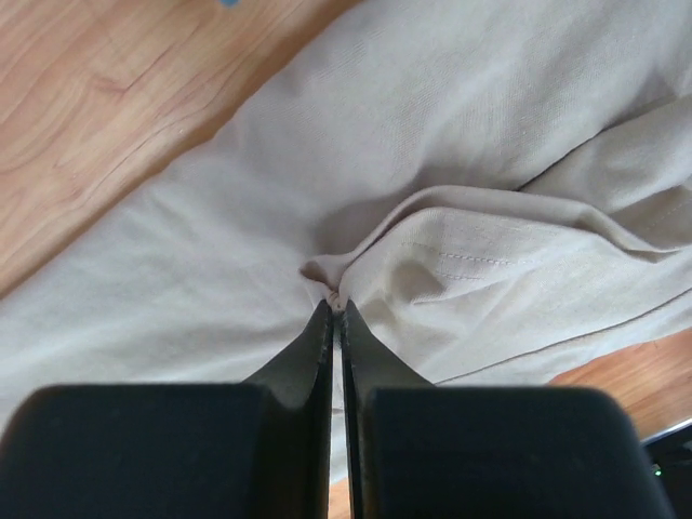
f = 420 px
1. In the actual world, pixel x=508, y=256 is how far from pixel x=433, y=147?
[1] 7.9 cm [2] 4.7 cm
2
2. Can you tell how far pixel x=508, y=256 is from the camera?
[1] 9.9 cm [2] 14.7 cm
2
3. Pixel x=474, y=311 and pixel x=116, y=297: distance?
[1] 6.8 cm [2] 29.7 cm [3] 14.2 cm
3
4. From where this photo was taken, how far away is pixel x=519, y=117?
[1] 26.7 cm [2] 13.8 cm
2
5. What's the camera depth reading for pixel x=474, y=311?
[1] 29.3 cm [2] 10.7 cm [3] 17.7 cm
3
